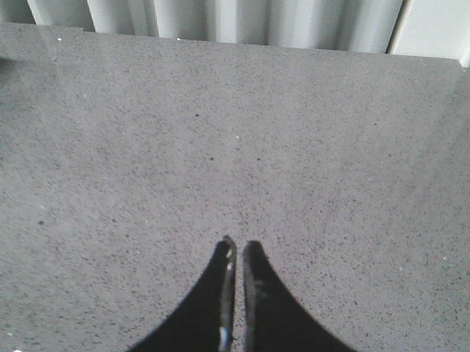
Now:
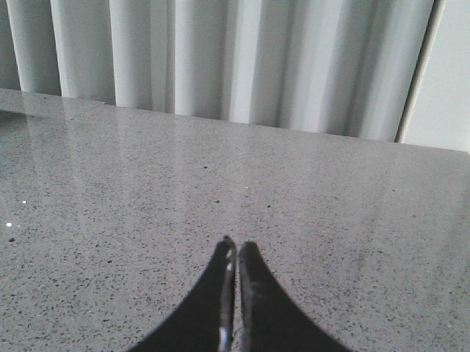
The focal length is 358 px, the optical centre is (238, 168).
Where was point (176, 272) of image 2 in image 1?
[183, 240]
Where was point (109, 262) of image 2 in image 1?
[127, 236]
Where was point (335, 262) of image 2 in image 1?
[314, 216]
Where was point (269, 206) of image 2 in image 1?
[258, 159]
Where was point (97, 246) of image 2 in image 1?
[113, 220]
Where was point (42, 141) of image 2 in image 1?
[34, 97]
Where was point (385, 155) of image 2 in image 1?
[374, 76]
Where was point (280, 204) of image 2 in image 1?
[269, 154]
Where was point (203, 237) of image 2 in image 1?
[202, 202]
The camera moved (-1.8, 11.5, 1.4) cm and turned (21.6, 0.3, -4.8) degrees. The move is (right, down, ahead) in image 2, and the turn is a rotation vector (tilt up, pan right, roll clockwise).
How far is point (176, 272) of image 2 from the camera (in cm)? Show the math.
In image 1: (183, 240)
Lens distortion: small
With the camera's turn undone = (183, 240) rotated by (-21.6, -0.3, 4.8) degrees = (159, 394)
Parallax in y = 394 - 272 = 122 px
Pixels from centre = 394 - 168 = 226 px
Depth = (focal length * move down - pixels from centre * move ahead) / parallax = (358 * 11.5 - 226 * 1.4) / 122 = (4117 - 316.4) / 122 = 3800.6 / 122 = 31.2 cm
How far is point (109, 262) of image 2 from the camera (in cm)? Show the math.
In image 1: (127, 236)
Lens distortion: small
With the camera's turn undone = (127, 236) rotated by (-21.6, -0.3, 4.8) degrees = (95, 383)
Parallax in y = 383 - 262 = 121 px
Pixels from centre = 383 - 168 = 215 px
Depth = (focal length * move down - pixels from centre * move ahead) / parallax = (358 * 11.5 - 215 * 1.4) / 121 = (4117 - 301) / 121 = 3816 / 121 = 31.5 cm
